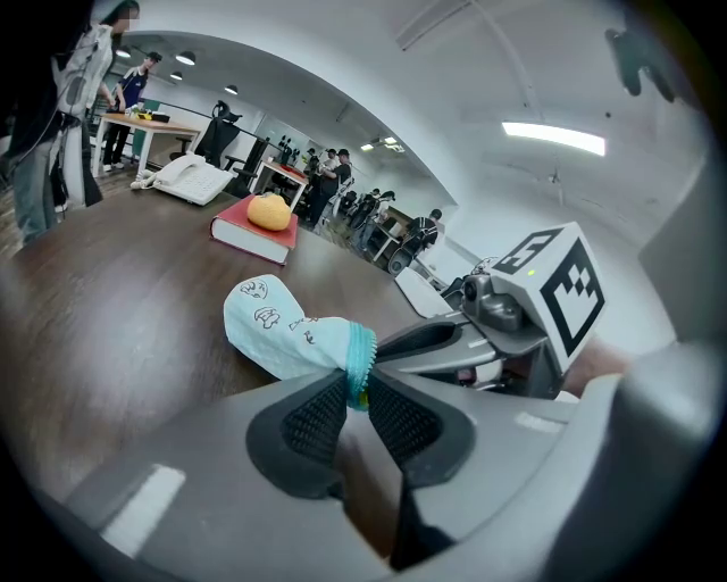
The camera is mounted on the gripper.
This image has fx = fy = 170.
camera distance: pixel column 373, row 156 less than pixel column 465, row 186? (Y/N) N
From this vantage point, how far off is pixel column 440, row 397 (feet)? 0.2
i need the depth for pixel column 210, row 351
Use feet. 0.5
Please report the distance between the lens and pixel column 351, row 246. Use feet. 12.8
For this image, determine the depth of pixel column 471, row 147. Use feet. 7.7
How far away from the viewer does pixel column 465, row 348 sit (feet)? 0.3
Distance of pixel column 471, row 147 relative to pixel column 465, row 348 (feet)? 13.4
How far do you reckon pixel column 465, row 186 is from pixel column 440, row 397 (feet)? 13.3
